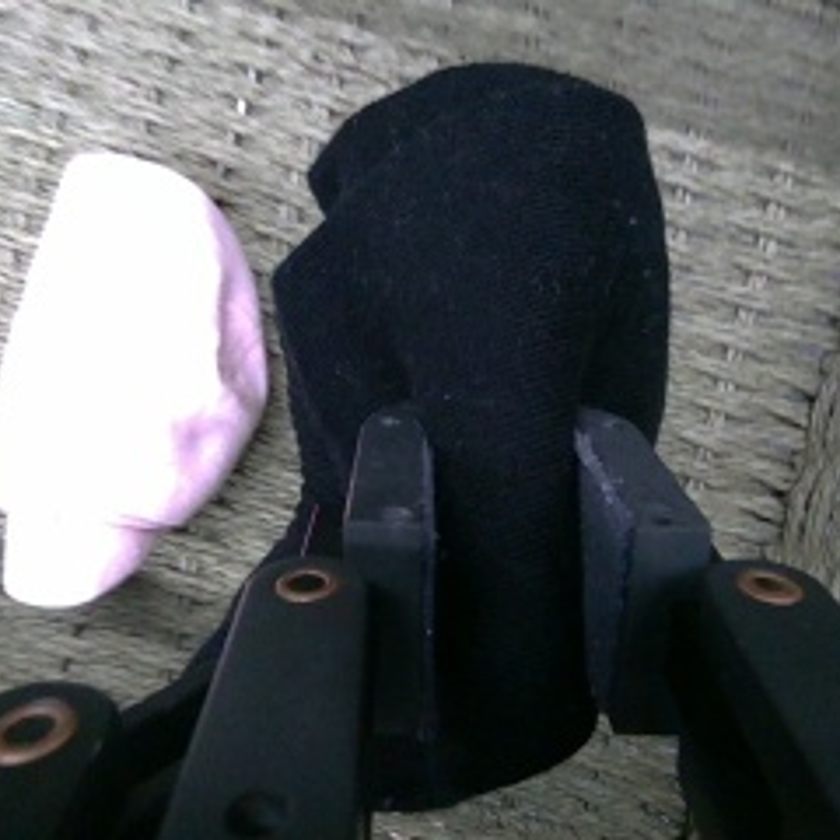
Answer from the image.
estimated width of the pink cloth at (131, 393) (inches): 2
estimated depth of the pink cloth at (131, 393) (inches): 7
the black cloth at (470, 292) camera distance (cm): 9
